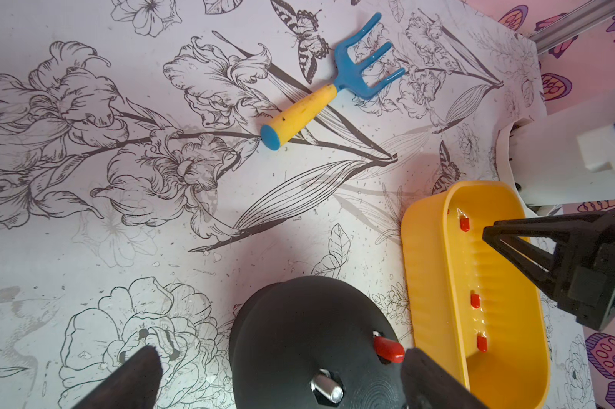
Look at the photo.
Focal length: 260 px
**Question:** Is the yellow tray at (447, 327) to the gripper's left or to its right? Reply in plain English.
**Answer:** From what I can see, right.

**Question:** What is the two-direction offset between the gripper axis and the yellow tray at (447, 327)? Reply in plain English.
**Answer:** Go 166 mm to the right and 122 mm down.

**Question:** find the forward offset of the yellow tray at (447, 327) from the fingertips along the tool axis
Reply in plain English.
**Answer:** Roughly 122 mm.

